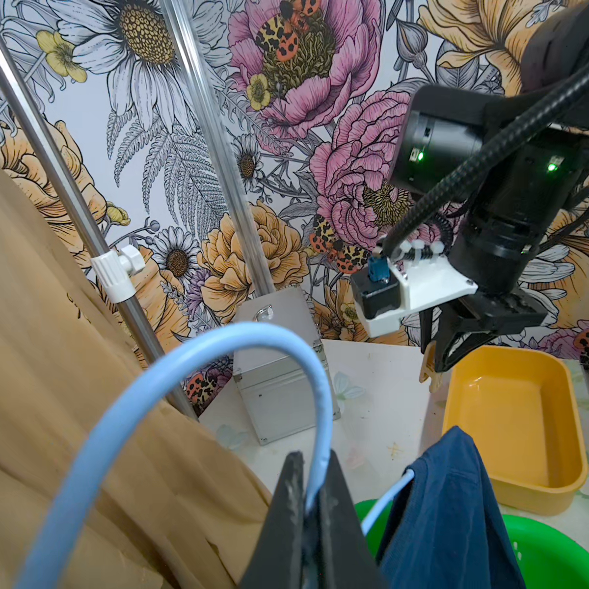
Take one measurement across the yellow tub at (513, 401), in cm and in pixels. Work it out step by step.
True size ≈ 24.8 cm
Edges: (508, 505), (526, 349)
Apparent size = √((526 - 508)² + (505 - 349)²) = 157 px
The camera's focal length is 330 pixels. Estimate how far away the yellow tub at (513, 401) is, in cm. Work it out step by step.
Distance = focal length · true size / apparent size = 330 · 24.8 / 157 = 52.1 cm
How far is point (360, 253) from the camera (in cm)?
75.7
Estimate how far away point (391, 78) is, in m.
0.571
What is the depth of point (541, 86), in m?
0.217
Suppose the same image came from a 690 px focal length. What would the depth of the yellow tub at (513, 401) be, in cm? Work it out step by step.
Distance = focal length · true size / apparent size = 690 · 24.8 / 157 = 109.0 cm
